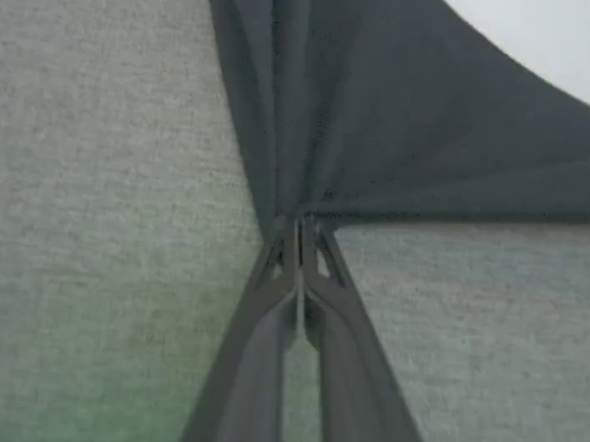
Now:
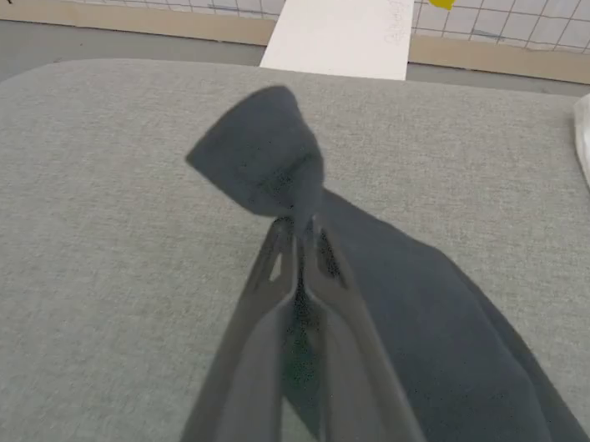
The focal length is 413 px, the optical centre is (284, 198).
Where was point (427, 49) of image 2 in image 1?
out of view
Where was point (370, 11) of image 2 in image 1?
out of view
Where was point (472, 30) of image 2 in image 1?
out of view
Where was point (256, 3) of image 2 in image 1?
out of view
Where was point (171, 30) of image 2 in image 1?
out of view
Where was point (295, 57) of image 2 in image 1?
out of view
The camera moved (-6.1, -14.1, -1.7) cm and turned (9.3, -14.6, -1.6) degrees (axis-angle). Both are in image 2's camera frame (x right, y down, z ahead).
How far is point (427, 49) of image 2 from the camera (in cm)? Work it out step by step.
In image 1: out of view, so can't triangulate
Depth ~ 75.4 cm
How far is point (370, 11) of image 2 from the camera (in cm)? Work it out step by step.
In image 1: out of view, so can't triangulate
Depth ~ 66.5 cm
